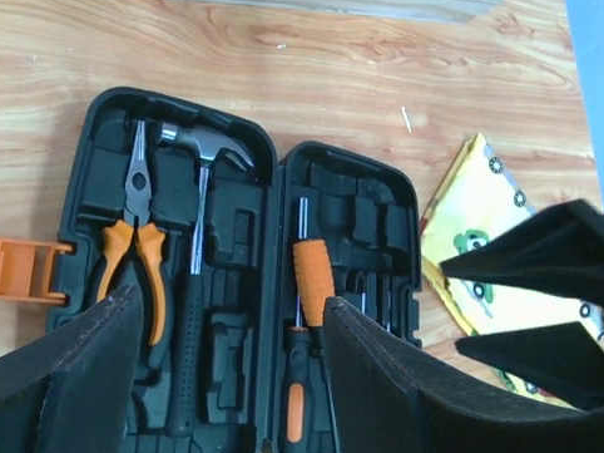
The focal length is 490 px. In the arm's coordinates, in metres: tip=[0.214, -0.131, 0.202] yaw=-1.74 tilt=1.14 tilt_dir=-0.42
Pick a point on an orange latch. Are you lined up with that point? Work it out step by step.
Orange latch: at (18, 264)
Where the gripper would land if lowered vertically: (90, 318)
Error right in the picture ~ -0.048 m
Error up in the picture ~ 0.030 m
Picture right, in the arm's axes = (cos(yaw), sin(yaw)) = (cos(-1.74), sin(-1.74)) = (-0.168, -0.986)
Picture up, in the arm's axes = (-sin(yaw), cos(yaw)) = (0.986, -0.168)
Move = error right * picture right + error up * picture up = -0.048 * (-0.168, -0.986) + 0.030 * (0.986, -0.168) = (0.038, 0.042) m
Target = tip + move = (0.214, -0.131) + (0.038, 0.042) = (0.252, -0.089) m
Length of the move = sqrt(0.038**2 + 0.042**2) = 0.057 m
Lined up (within 0.02 m)? 0.057 >= 0.02, so no
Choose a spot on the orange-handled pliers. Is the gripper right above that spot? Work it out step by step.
Orange-handled pliers: at (118, 236)
Where the gripper would land if lowered vertically: (90, 318)
Error right in the picture ~ 0.007 m
Error up in the picture ~ 0.050 m
Picture right, in the arm's axes = (cos(yaw), sin(yaw)) = (cos(-1.74), sin(-1.74)) = (-0.168, -0.986)
Picture up, in the arm's axes = (-sin(yaw), cos(yaw)) = (0.986, -0.168)
Move = error right * picture right + error up * picture up = 0.007 * (-0.168, -0.986) + 0.050 * (0.986, -0.168) = (0.048, -0.015) m
Target = tip + move = (0.214, -0.131) + (0.048, -0.015) = (0.262, -0.146) m
Length of the move = sqrt(0.048**2 + (-0.015)**2) = 0.050 m
Lined up (within 0.02 m)? 0.050 >= 0.02, so no
